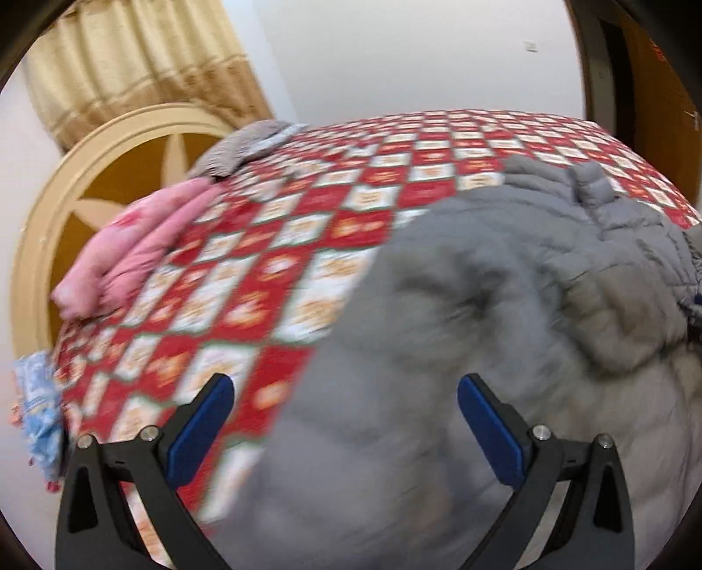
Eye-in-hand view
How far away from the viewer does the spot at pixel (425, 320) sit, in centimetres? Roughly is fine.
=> It's roughly 19 cm from the lens.
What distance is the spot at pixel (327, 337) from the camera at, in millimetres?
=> Maybe 224 mm.
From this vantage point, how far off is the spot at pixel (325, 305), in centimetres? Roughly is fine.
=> It's roughly 28 cm from the lens.
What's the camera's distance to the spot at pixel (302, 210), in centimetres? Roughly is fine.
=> Depth: 46 cm.
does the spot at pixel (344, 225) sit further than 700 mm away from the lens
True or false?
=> False
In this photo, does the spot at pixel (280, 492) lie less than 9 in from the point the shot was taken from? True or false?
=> True
